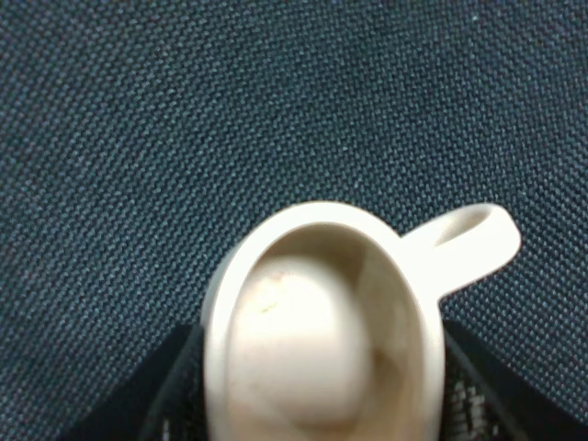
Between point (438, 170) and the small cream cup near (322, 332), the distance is 4.6 cm.
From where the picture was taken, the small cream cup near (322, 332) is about 11.6 cm away.
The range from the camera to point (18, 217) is 12.8 cm.
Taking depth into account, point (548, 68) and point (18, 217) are 12.4 cm apart.
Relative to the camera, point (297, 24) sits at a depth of 12.4 cm.
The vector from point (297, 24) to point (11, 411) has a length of 11.1 cm.
